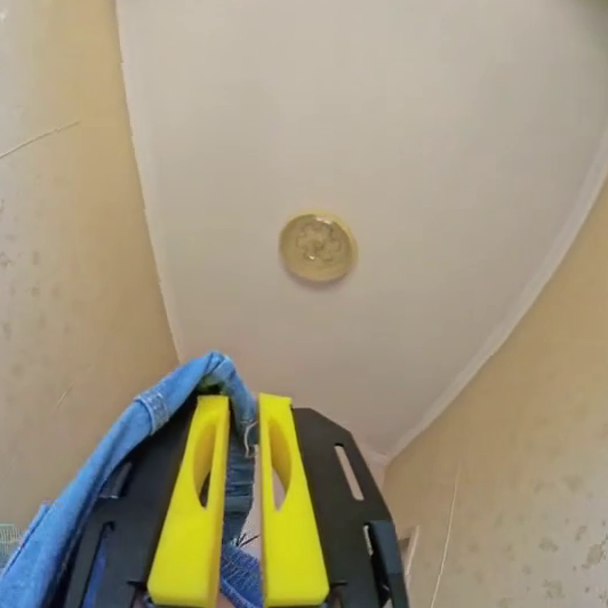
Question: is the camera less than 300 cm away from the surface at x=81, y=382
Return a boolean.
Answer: true

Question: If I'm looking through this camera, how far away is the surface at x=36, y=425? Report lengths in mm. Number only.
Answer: 1184

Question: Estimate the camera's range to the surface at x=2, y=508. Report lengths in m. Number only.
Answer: 0.925

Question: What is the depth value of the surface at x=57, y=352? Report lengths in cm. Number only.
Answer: 129.9

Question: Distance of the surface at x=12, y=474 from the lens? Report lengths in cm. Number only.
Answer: 101.5

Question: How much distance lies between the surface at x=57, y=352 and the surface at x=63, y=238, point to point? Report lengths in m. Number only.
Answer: 0.570

